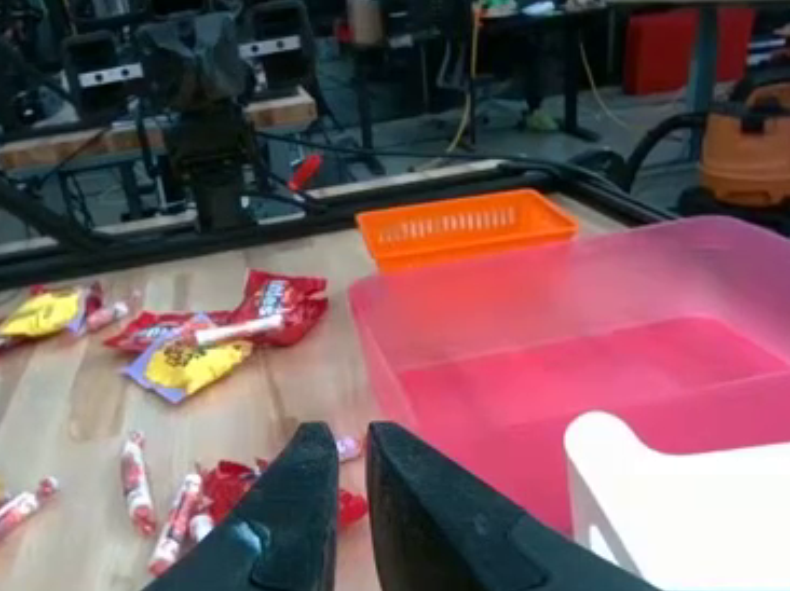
[request] How much left-right adjustment before the fingers are lined up with the red candy packet at 275,292? (Unit: centimeters) Number only. Use signs: + is right.
[reply] -3.0
[request] How far must you still advance to be level with the red candy packet at 275,292? (Unit: centimeters) Number only.
[reply] 42.4
